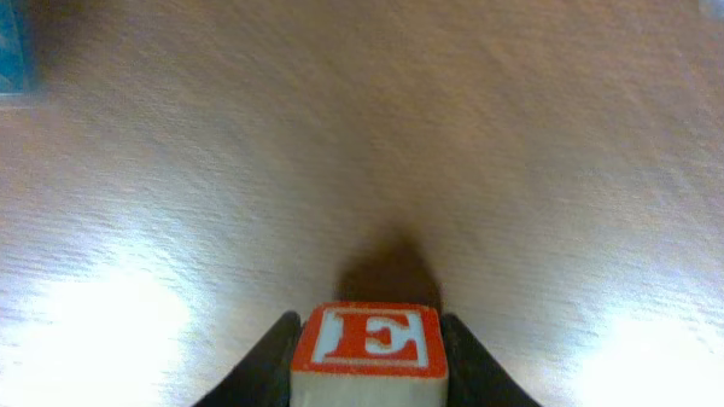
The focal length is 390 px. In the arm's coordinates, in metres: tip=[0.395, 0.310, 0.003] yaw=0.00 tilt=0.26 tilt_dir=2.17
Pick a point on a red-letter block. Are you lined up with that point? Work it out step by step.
Red-letter block: at (368, 360)
Spot straight below the gripper: (366, 333)
Offset right in the picture ≈ 0.004 m
Offset up in the picture ≈ 0.007 m, after correcting for the viewing angle (in raw pixels, the point is below the landing spot)
Picture right, in the arm's axes = (cos(yaw), sin(yaw)) = (cos(0.00), sin(0.00)) = (1.000, 0.000)
Picture up, in the arm's axes = (-sin(yaw), cos(yaw)) = (0.000, 1.000)
Move = offset right * picture right + offset up * picture up = 0.004 * (1.000, 0.000) + 0.007 * (0.000, 1.000) = (0.004, 0.007) m
Goal = tip + move = (0.395, 0.310) + (0.004, 0.007) = (0.399, 0.317) m
Length of the move = sqrt(0.004^2 + 0.007^2) = 0.008 m
Lined up (within 0.02 m)? 0.008 < 0.02, so yes
